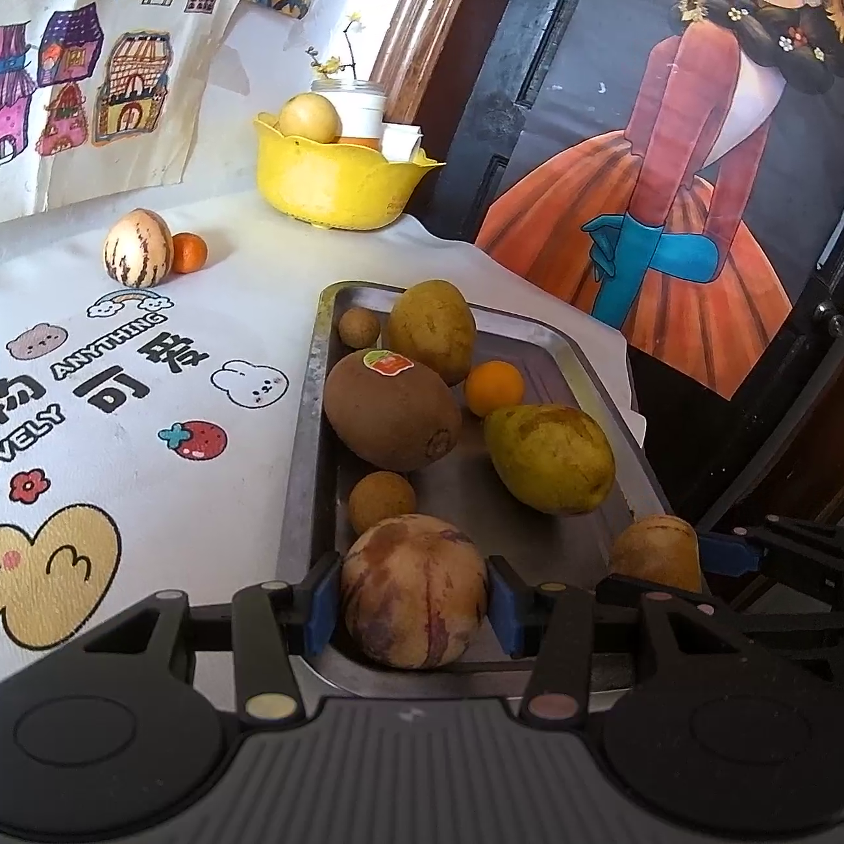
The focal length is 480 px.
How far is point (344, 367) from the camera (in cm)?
20.9
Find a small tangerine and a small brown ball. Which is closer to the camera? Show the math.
Small tangerine: pixel (189, 252), depth ≈ 29.5 cm
Small brown ball: pixel (382, 500), depth ≈ 17.9 cm
Comparison: 17.9 < 29.5
Answer: small brown ball
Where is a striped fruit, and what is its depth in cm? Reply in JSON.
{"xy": [137, 248], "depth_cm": 25.0}
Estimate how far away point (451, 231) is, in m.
0.787
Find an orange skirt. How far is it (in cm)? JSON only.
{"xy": [668, 215], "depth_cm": 66.3}
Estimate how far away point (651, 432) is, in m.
0.912
